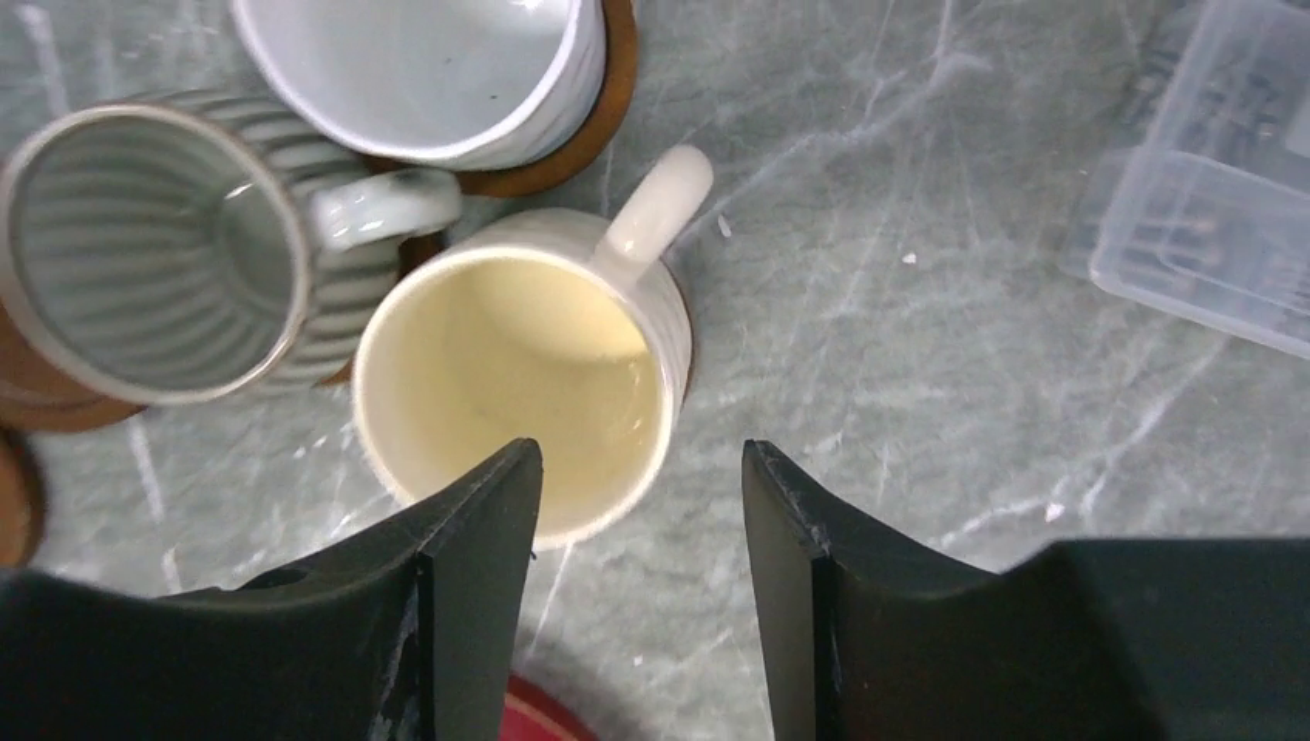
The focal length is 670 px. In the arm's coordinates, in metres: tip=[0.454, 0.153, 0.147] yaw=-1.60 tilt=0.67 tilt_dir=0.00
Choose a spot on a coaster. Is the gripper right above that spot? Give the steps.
Coaster: at (530, 178)
Going straight down, the gripper lands at: (651, 407)
Gap right in the image ~ -0.051 m
Gap up in the image ~ 0.069 m
Image right, in the arm's axes = (cos(yaw), sin(yaw)) = (cos(-1.60), sin(-1.60)) = (-0.029, -1.000)
Image up, in the arm's axes = (-sin(yaw), cos(yaw)) = (1.000, -0.029)
Move = gap right * image right + gap up * image up = -0.051 * (-0.029, -1.000) + 0.069 * (1.000, -0.029) = (0.070, 0.049) m
Target = tip + move = (0.454, 0.153) + (0.070, 0.049) = (0.524, 0.202) m
Length of the move = sqrt(0.070**2 + 0.049**2) = 0.085 m
Lined up (within 0.02 m)? 0.085 >= 0.02, so no
